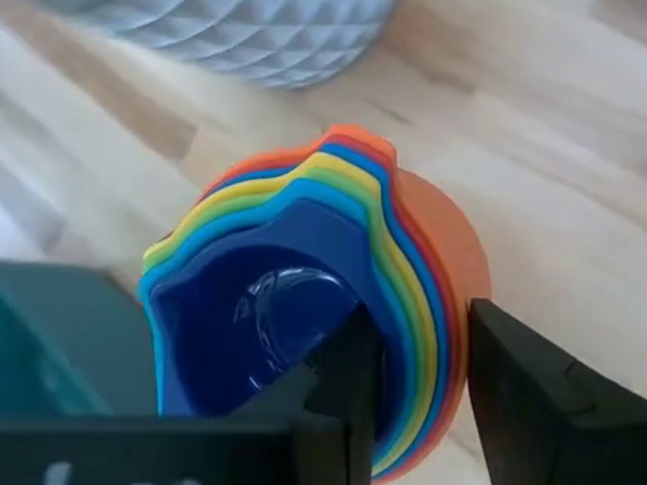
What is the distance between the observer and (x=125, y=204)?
35.7 cm

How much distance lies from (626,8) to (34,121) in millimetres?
420

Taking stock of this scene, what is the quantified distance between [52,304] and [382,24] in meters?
0.248

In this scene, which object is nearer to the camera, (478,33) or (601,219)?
(601,219)

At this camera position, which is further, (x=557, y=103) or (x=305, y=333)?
(x=557, y=103)

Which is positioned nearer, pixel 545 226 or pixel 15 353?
pixel 545 226

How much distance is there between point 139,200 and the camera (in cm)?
34.9

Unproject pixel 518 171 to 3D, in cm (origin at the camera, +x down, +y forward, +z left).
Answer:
(-3.3, 21.4, -9.0)

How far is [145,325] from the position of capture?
0.337 m

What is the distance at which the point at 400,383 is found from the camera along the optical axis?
0.314ft

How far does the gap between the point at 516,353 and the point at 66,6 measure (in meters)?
0.185

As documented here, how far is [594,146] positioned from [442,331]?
148 mm

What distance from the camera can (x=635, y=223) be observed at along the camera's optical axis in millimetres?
190

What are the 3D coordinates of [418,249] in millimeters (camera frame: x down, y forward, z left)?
(1, 99, -20)

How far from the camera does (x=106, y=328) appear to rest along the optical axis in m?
0.312

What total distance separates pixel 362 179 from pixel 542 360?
48 millimetres

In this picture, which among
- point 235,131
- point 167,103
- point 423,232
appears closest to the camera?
point 423,232

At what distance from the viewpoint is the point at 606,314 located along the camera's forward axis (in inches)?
7.77

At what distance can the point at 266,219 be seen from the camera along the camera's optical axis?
10.5cm

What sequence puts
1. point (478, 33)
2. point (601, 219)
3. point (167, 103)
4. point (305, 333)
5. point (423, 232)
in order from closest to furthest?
point (423, 232) → point (305, 333) → point (601, 219) → point (478, 33) → point (167, 103)

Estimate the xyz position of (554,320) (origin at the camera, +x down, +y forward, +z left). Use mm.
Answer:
(36, 209, -105)

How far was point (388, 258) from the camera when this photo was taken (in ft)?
0.315

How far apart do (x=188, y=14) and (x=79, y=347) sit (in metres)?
0.194
